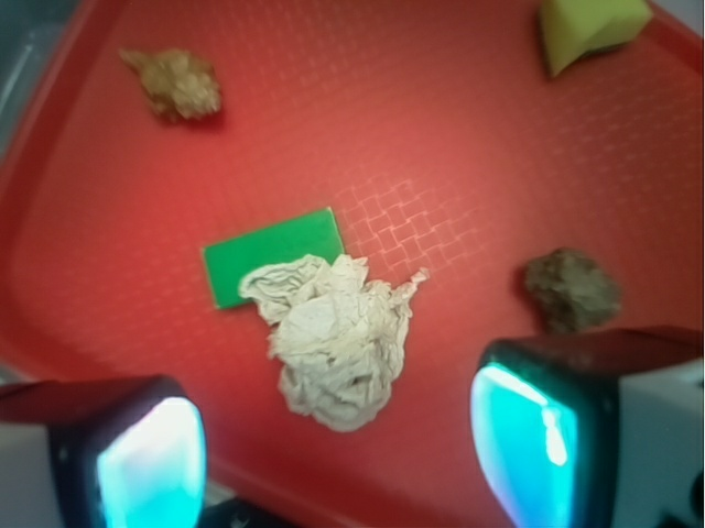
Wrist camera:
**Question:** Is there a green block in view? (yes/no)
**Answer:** Yes.

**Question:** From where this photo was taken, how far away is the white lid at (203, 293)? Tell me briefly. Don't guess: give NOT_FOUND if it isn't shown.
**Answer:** NOT_FOUND

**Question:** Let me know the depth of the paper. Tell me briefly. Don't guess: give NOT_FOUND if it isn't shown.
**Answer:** Somewhere near 13.4 cm.

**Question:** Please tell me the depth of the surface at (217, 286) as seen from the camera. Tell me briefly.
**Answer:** The surface at (217, 286) sits about 15.6 cm away.

